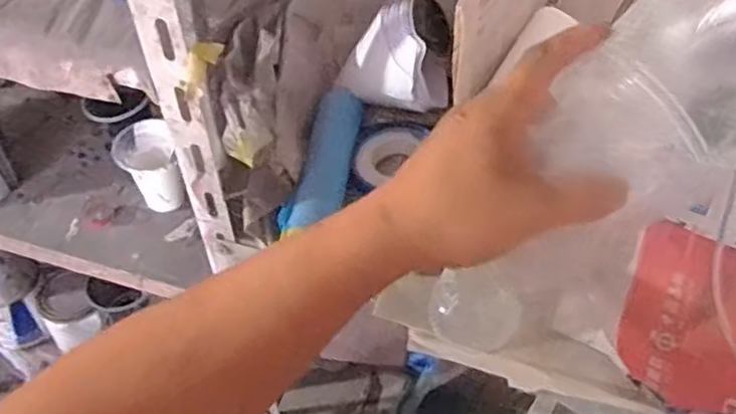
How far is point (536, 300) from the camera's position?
47.0 centimetres

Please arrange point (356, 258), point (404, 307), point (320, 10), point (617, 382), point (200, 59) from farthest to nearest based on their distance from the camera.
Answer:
point (320, 10), point (404, 307), point (617, 382), point (200, 59), point (356, 258)

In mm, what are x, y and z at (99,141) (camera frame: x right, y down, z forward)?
(-383, -94, 944)

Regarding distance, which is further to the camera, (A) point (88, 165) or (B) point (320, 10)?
(A) point (88, 165)

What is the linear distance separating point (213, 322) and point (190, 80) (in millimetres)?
173

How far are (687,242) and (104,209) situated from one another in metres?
0.687

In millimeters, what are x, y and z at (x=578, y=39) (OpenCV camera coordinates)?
(103, -82, 325)

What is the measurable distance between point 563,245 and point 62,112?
2.551 feet

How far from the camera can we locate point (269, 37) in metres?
0.554

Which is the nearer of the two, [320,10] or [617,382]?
[617,382]

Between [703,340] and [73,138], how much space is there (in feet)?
2.708

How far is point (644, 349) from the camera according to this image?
452 mm

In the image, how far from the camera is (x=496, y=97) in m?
0.318

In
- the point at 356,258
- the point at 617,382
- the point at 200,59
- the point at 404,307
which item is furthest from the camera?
the point at 404,307

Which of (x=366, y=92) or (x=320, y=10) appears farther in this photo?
(x=320, y=10)

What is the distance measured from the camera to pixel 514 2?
56.5 centimetres

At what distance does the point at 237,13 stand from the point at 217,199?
0.175 meters

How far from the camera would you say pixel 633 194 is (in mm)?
513

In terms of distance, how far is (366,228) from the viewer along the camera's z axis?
0.303 metres

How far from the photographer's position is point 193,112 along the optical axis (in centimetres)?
43.1

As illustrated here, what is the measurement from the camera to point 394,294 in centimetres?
49.7

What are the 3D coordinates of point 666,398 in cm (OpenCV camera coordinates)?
(19.7, 12.6, 43.8)

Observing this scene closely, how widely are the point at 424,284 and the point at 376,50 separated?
0.194 meters
